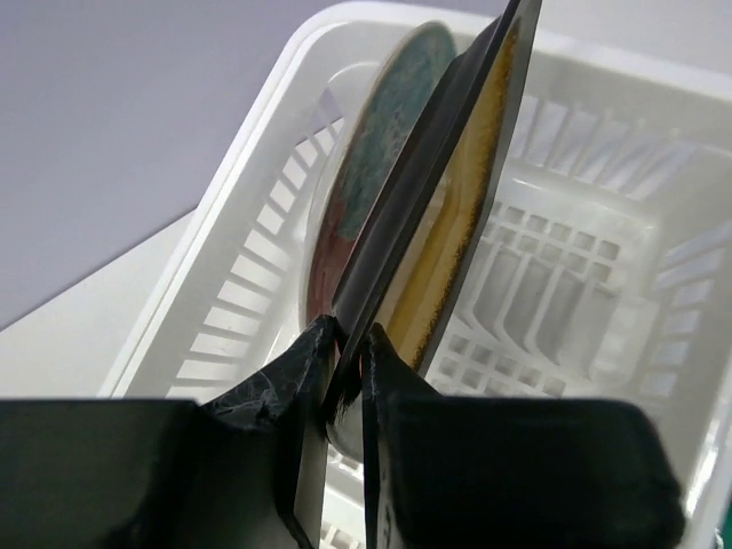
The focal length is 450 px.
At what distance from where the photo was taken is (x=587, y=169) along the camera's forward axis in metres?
0.340

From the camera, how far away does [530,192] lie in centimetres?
37.7

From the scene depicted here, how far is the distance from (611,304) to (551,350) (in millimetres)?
64

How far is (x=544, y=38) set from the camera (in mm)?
260

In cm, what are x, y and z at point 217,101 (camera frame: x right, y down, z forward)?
(-11.6, -13.9, 35.1)

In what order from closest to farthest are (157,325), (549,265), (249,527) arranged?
1. (249,527)
2. (157,325)
3. (549,265)

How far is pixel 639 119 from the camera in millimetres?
272

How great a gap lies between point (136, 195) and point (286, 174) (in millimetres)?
155

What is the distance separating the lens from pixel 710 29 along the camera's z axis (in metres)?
0.392

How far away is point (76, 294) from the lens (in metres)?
0.454

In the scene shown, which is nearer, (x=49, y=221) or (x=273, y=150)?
(x=273, y=150)

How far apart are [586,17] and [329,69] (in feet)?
0.891

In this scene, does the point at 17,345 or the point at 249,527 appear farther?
the point at 17,345

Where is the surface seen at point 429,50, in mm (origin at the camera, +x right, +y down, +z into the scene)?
(34, -123, 240)

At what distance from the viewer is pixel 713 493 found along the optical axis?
0.201 m

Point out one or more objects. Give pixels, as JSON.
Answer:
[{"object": "round red-rimmed plate", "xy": [366, 195]}]

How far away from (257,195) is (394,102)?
0.120 metres

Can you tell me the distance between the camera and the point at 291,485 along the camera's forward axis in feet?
0.241
